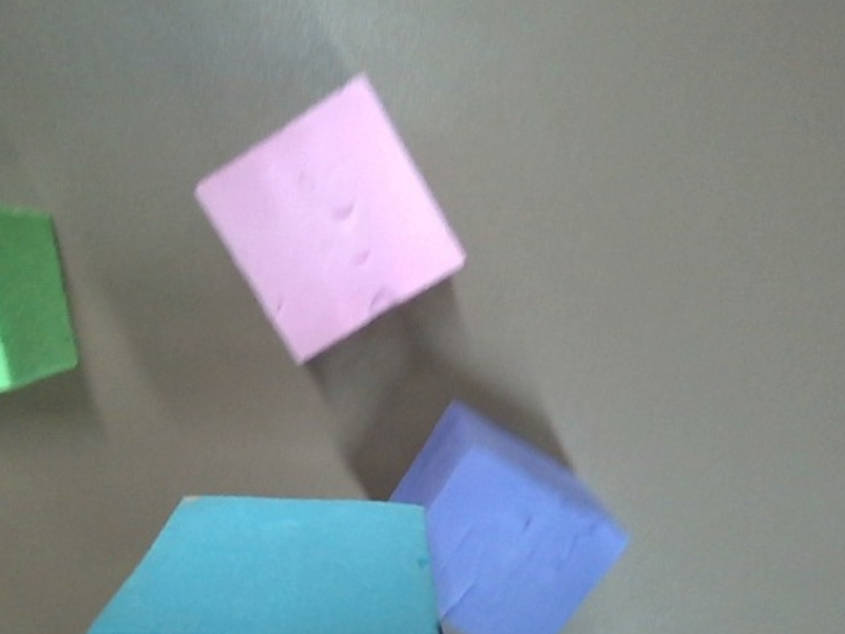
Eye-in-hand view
### Could a parallel gripper set to 30 mm close around the pink block seen at (329, 220)?
No.

### Depth estimate for the pink block seen at (329, 220), please.
202 mm.

